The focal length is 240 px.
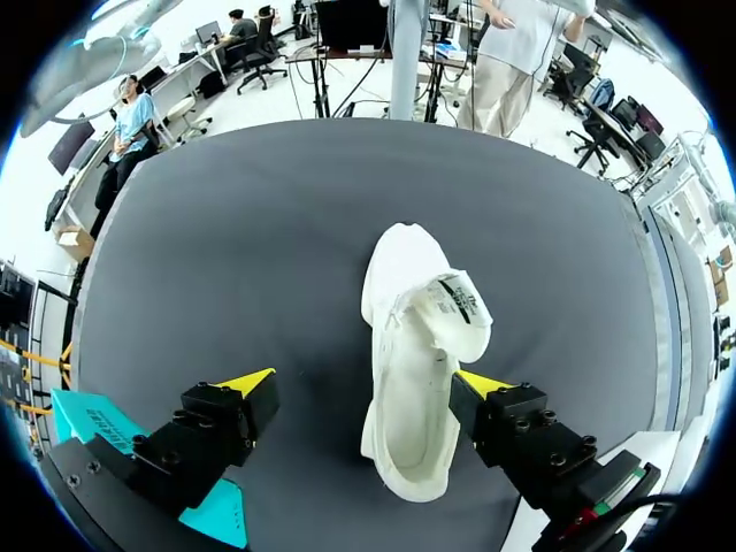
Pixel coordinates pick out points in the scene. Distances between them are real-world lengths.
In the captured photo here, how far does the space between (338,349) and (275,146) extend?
0.40m

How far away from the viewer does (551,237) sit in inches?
12.85

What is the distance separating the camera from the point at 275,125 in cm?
43.6

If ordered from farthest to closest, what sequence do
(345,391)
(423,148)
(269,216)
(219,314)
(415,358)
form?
(423,148) > (269,216) > (219,314) > (345,391) > (415,358)

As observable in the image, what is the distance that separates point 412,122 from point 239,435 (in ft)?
1.79

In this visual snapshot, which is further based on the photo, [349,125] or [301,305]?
[349,125]

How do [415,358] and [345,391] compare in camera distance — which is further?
[345,391]

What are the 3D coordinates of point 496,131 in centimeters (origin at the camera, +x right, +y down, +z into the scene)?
(75.5, -87.1, 105.9)

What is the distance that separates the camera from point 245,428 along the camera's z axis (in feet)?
0.21

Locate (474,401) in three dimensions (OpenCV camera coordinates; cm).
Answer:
(4.2, 4.7, 8.0)

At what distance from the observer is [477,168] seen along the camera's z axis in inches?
14.79

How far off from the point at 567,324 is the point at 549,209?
0.22 meters

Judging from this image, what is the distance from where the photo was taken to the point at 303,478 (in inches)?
8.60

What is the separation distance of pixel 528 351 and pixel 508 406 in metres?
0.27

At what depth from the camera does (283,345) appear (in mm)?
278

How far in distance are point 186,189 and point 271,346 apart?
0.40 meters

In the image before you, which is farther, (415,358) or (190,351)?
(190,351)

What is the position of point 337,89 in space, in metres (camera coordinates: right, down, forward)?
(-0.268, -1.826, 1.756)

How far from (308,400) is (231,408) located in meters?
0.22

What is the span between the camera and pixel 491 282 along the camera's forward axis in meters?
0.30

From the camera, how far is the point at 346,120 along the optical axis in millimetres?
428

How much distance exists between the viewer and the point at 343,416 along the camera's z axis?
24.8 centimetres

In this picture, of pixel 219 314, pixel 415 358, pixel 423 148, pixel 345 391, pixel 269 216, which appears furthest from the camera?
pixel 423 148
